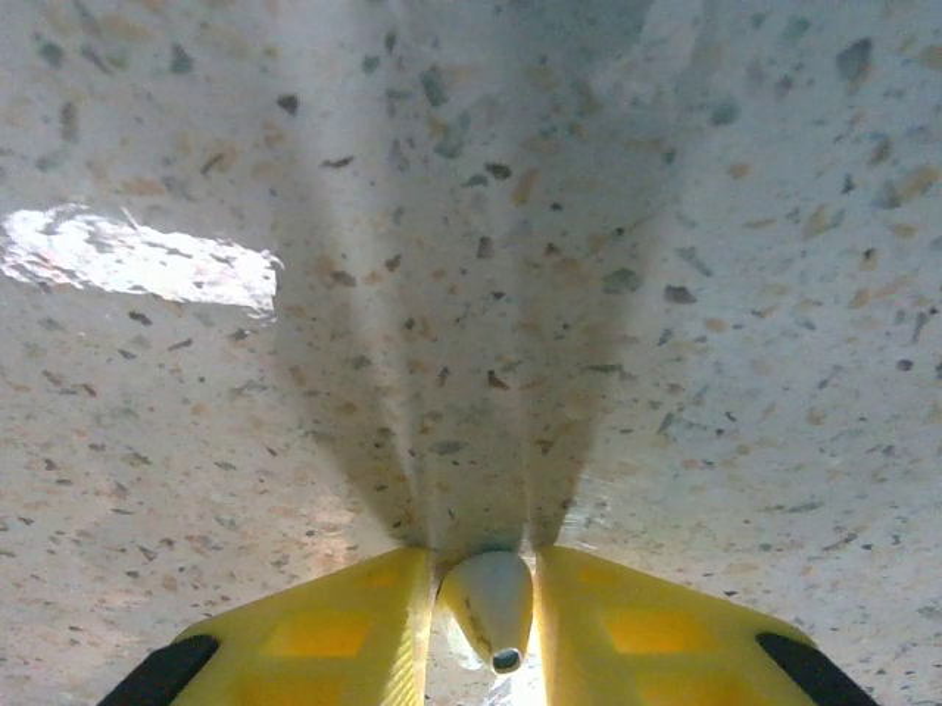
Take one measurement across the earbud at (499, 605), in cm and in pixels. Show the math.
Actual size ≈ 1.5 cm
Endpoints: (462, 560), (528, 641)
Apparent size = √((528 − 462)² + (641 − 560)²) = 104 px
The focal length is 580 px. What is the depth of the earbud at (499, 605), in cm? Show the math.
Distance = focal length × actual size ÷ apparent size = 580 × 1.5 ÷ 104 = 8.4 cm
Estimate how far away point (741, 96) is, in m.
0.05
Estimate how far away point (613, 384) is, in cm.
6.9
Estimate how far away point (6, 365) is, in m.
0.07
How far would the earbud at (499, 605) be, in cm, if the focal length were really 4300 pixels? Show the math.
Distance = focal length × actual size ÷ apparent size = 4300 × 1.5 ÷ 104 = 62.0 cm
